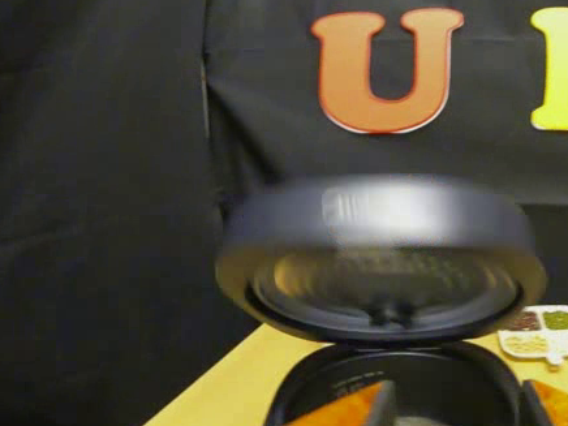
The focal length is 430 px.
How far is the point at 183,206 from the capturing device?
960 mm

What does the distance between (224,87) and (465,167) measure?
0.58m

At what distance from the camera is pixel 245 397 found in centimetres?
54.6

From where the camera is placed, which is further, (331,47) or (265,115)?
(265,115)

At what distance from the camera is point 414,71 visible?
77.6 cm

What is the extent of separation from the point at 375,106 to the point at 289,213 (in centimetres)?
69.6

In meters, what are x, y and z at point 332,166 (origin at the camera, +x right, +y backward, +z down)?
(0.103, -0.884, -0.113)

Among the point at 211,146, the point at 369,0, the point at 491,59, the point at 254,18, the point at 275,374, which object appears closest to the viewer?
the point at 275,374

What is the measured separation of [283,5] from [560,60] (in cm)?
62.7

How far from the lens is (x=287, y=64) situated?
0.88 m

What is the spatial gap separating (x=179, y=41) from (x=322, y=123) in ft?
1.35

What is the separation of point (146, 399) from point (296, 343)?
541mm

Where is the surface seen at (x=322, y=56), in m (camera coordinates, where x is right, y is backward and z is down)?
(0.059, -0.846, -0.378)

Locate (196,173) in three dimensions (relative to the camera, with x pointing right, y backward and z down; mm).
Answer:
(-214, -970, -99)

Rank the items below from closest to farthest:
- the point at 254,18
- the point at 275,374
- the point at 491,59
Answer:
the point at 275,374, the point at 491,59, the point at 254,18

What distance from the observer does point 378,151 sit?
2.754 ft

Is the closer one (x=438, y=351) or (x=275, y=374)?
(x=438, y=351)

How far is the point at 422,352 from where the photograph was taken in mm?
360

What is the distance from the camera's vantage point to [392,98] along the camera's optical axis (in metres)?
0.81

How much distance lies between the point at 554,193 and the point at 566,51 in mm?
340

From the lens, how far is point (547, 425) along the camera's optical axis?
3.40 inches

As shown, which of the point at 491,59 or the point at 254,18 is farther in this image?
the point at 254,18

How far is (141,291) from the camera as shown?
914 mm
